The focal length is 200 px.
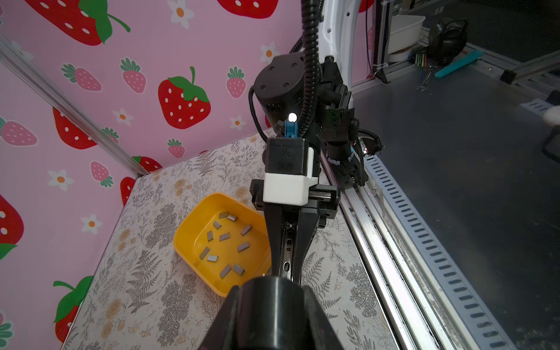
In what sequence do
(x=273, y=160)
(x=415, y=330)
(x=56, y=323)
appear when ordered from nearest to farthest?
1. (x=273, y=160)
2. (x=415, y=330)
3. (x=56, y=323)

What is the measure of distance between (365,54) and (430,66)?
21.0cm

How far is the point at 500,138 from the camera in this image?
0.429 metres

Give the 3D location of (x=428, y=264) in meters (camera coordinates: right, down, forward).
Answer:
(0.272, 0.132, 0.339)

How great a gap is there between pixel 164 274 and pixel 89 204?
1.274 feet

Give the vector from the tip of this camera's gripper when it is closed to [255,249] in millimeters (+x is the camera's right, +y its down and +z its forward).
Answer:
(-39, 94, 362)

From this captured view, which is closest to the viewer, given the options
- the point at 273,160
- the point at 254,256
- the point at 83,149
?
the point at 273,160

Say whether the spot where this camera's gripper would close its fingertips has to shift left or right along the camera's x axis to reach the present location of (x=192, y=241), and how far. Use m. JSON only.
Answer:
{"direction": "left", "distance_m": 0.208}

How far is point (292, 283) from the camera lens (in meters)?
0.077

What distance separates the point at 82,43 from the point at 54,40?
0.067 meters

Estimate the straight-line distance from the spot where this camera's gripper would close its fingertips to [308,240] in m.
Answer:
0.115

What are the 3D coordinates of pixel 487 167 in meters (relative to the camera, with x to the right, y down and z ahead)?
(0.445, -0.032, 0.402)

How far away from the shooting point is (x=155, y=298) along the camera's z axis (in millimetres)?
466

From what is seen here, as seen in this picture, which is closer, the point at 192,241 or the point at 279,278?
the point at 279,278

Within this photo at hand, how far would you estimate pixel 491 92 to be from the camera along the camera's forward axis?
1.674 feet

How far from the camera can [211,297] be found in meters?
0.426

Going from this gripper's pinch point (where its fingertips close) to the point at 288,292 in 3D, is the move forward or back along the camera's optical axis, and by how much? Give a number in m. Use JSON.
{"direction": "back", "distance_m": 0.020}

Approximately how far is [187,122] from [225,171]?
255 millimetres

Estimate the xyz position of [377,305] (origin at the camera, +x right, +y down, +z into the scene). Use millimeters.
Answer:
(180, 193, 331)

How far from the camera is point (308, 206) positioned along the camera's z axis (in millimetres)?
209

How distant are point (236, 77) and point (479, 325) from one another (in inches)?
30.14

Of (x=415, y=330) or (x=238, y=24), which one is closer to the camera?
(x=415, y=330)

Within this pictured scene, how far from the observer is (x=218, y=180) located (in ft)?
2.123

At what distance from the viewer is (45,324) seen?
0.467 metres

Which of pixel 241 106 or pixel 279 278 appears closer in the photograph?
pixel 279 278

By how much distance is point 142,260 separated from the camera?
1.791 ft

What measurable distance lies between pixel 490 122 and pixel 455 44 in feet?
0.986
